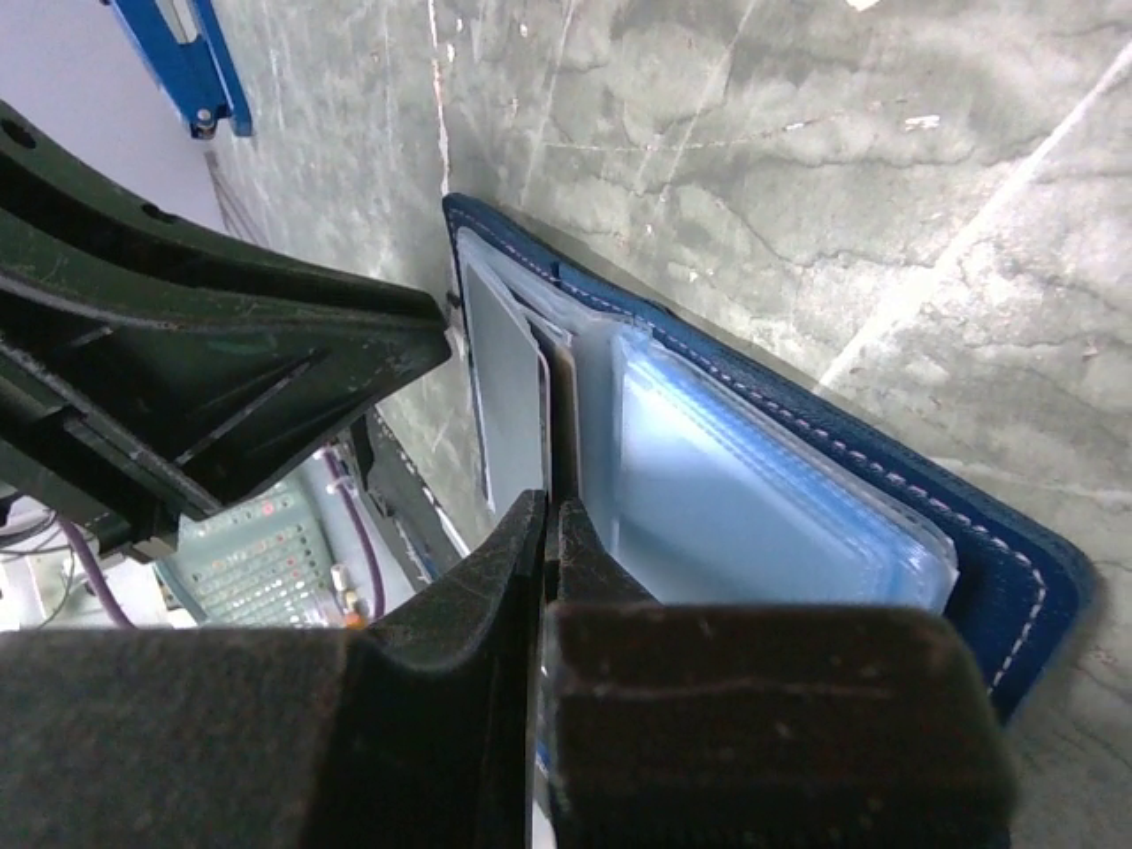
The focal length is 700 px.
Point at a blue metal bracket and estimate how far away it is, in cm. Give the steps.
Pixel: (195, 71)
Endpoints: (158, 82), (223, 40)
Apparent size = sqrt((223 - 158)^2 + (82 - 40)^2) = 77 px
Actual size ≈ 4.3 cm
Distance = focal length * actual size / apparent size = 700 * 4.3 / 77 = 39.1 cm
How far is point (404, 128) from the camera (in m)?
0.20
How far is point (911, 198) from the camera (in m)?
0.08
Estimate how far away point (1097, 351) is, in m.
0.07
